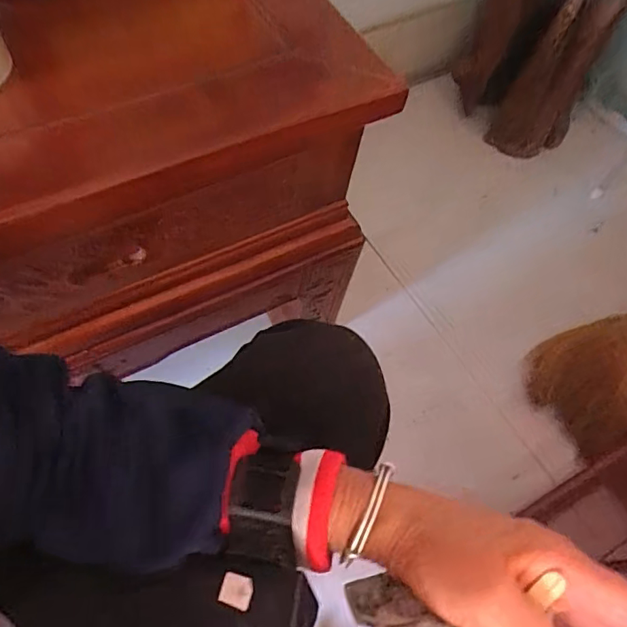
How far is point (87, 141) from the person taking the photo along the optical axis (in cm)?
37.0

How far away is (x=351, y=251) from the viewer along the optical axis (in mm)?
625

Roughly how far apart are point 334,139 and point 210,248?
0.164 meters

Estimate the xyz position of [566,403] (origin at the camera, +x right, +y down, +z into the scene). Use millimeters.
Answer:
(401, 143, 810)

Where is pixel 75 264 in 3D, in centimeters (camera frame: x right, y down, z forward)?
(-20.5, -4.2, 42.1)

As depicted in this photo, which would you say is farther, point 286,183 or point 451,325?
point 451,325

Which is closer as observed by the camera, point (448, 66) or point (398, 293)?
point (398, 293)

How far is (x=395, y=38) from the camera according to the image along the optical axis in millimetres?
1069

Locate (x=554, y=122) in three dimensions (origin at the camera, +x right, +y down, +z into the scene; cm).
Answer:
(48.5, -38.5, 102.7)

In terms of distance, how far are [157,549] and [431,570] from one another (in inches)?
5.71

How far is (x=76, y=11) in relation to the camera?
0.463 meters

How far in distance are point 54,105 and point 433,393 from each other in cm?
68.1

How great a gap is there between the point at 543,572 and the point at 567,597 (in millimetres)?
18

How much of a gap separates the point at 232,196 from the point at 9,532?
1.016ft

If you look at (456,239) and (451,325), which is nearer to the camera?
(451,325)

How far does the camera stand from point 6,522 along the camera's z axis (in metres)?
0.266

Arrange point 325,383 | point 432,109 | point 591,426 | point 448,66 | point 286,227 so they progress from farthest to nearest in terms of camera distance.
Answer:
point 448,66
point 432,109
point 591,426
point 286,227
point 325,383

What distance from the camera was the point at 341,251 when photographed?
0.618 metres

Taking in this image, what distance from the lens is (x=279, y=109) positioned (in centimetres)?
50.2

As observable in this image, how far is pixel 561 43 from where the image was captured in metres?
0.915

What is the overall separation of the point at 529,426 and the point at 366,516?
66.0 centimetres

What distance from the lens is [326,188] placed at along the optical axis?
525 millimetres

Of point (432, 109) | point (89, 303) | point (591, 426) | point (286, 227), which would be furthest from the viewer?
point (432, 109)
